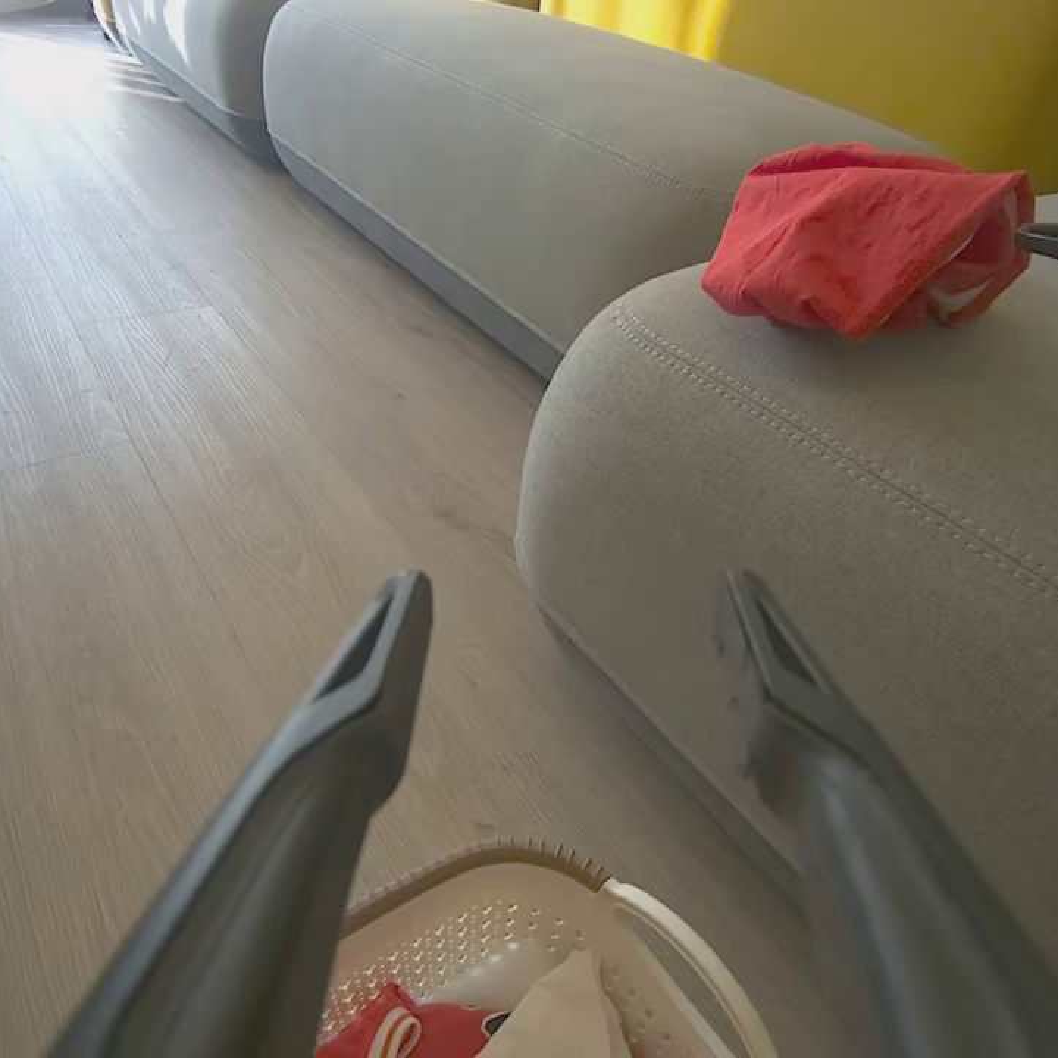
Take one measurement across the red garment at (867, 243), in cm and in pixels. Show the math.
Real span ~ 16.1 cm
Opposite edges: (730, 219), (1022, 271)
Span in pixels = sqrt((1022 - 730)**2 + (271 - 219)**2) = 297 px
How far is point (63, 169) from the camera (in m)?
1.42
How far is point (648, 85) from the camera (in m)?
0.87
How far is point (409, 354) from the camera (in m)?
1.03
